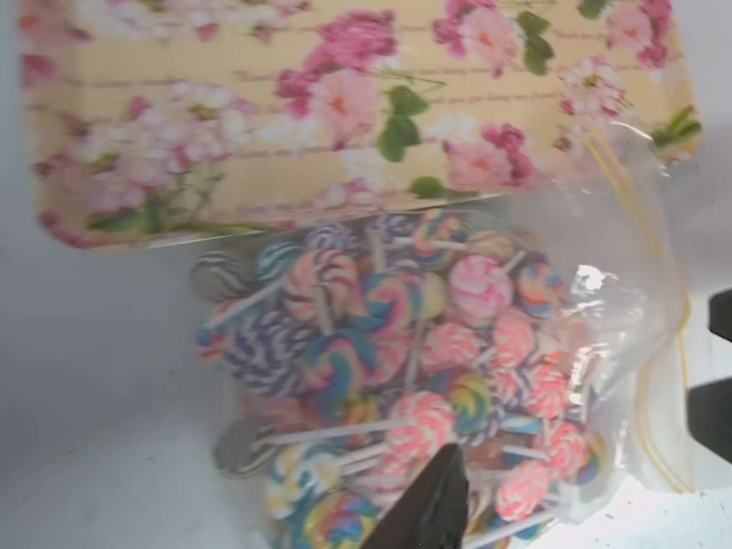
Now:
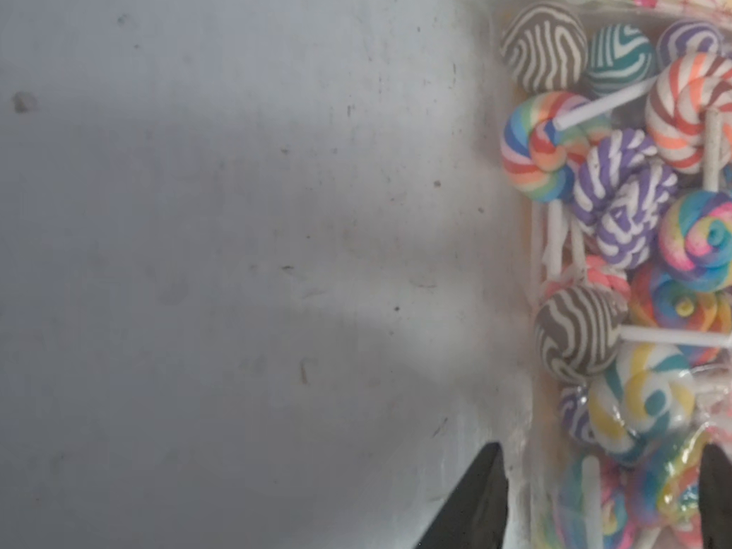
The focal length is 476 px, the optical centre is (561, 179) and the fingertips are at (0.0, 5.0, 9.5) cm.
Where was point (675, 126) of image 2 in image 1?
[299, 301]
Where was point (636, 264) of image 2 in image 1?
[298, 390]
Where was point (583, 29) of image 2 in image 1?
[241, 257]
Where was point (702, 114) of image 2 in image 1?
[315, 289]
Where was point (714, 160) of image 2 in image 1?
[324, 316]
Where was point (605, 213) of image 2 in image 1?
[244, 370]
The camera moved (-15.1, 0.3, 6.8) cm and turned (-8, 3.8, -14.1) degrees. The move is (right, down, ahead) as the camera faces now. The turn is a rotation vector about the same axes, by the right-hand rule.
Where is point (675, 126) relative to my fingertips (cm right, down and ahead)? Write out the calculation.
In image 1: (299, 301)
Lens distortion: small
With the camera's turn undone = (299, 301) rotated by (8, -3.8, 14.1) degrees = (247, 164)
Parallax in x = 247 - 675 = -428 px
Pixels from centre = 247 - 561 = -314 px
Depth = (focal length × move right - pixels from centre × move ahead) / parallax = (476 × (-15.1) - (-314) × 6.8) / (-428) = (-7187.6 - (-2135.2)) / (-428) = -5052.4 / (-428) = 11.8 cm
Right of the camera = (x - centre x) × depth / focal length = (675 - 561) × 11.8 / 476 = 2.8 cm
Down from the camera = (y - centre y) × depth / focal length = (126 - 179) × 11.8 / 476 = -1.3 cm
From the fingertips = (right, down, depth) - fingertips = (2.8, -1.3, 11.8) - (0.0, 5.0, 9.5) = (2.8, -6.3, 2.3) cm
Between the fingers? no
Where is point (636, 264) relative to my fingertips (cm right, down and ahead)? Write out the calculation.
In image 1: (298, 390)
Lens distortion: small
With the camera's turn undone = (298, 390) rotated by (8, -3.8, 14.1) degrees = (231, 250)
Parallax in x = 231 - 636 = -405 px
Pixels from centre = 231 - 561 = -330 px
Depth = (focal length × move right - pixels from centre × move ahead) / parallax = (476 × (-15.1) - (-330) × 6.8) / (-405) = (-7187.6 - (-2244)) / (-405) = -4943.6 / (-405) = 12.2 cm
Right of the camera ≈ 1.9 cm
Down from the camera ≈ 2.0 cm
From the fingertips = (right, down, depth) - fingertips = (1.9, 2.0, 12.2) - (0.0, 5.0, 9.5) = (1.9, -3.0, 2.7) cm
Between the fingers? no
